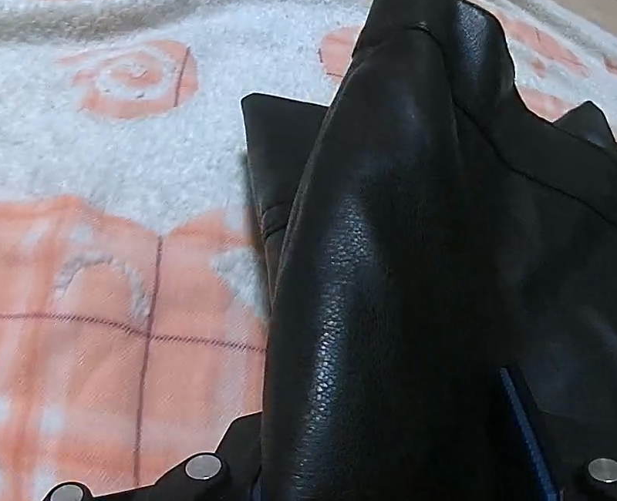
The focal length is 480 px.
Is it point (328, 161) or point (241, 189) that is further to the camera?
point (241, 189)

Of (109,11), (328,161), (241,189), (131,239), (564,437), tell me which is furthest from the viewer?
(109,11)

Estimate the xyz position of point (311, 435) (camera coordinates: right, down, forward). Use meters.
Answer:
(0.000, 0.031, 0.077)

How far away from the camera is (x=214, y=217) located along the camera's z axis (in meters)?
0.171

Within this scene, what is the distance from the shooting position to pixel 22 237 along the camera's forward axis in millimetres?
143

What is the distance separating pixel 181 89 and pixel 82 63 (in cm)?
5.3

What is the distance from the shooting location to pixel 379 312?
0.089 m

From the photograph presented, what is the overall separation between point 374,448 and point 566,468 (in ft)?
0.112

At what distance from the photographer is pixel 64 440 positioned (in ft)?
0.377

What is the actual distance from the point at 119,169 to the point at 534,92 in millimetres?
282

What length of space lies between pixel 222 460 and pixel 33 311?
0.091m

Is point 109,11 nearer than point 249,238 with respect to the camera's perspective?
No

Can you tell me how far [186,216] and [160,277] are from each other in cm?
2.6

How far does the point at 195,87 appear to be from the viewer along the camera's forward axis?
8.12 inches

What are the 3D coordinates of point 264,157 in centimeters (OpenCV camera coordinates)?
(-1.5, -3.1, 15.9)

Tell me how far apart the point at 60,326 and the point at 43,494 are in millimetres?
51

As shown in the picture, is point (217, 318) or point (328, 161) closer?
point (328, 161)

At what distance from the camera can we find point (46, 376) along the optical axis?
123 millimetres

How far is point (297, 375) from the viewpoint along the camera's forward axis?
0.271 ft

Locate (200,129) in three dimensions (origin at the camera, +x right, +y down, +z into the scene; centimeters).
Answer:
(-4.7, -5.0, 19.3)

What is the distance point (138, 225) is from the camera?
6.30 inches

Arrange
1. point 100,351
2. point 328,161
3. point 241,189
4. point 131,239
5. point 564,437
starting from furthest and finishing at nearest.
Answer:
1. point 241,189
2. point 131,239
3. point 100,351
4. point 328,161
5. point 564,437

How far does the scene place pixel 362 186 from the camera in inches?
3.84
